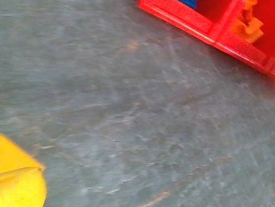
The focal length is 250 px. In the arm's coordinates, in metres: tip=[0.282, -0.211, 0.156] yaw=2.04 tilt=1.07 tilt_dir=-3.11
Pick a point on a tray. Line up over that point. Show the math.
Tray: at (180, 23)
Spot straight below the gripper: (57, 195)
Offset right in the picture: about 0.106 m
Offset up in the picture: about 0.203 m
Picture right, in the arm's axes = (cos(yaw), sin(yaw)) = (cos(2.04), sin(2.04)) = (-0.452, 0.892)
Picture up, in the arm's axes = (-sin(yaw), cos(yaw)) = (-0.892, -0.452)
Move = offset right * picture right + offset up * picture up = 0.106 * (-0.452, 0.892) + 0.203 * (-0.892, -0.452) = (-0.229, 0.003) m
New position = tip + move = (0.282, -0.211) + (-0.229, 0.003) = (0.053, -0.208) m
Distance to move = sqrt((-0.229)^2 + 0.003^2) = 0.229 m
Lined up to begin with (within 0.02 m)? 0.229 >= 0.02, so no
